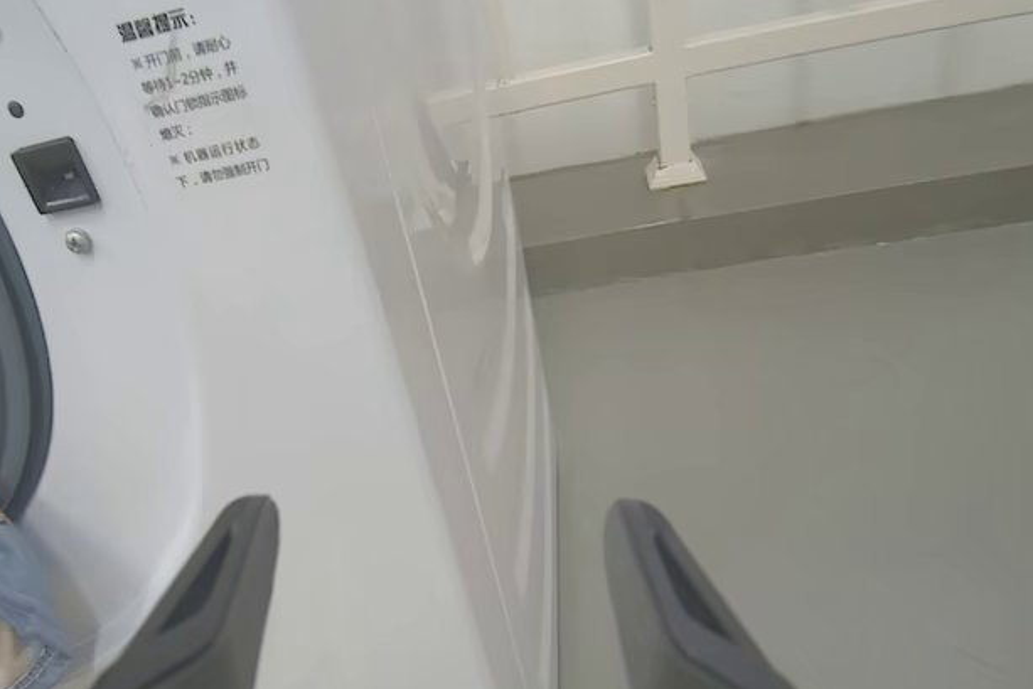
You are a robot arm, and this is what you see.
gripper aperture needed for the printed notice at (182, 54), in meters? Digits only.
0.032

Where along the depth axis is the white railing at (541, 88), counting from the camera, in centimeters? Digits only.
105.2

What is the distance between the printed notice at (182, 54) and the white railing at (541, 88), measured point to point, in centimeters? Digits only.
93.8

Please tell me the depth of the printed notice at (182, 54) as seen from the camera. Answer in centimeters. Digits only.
21.9

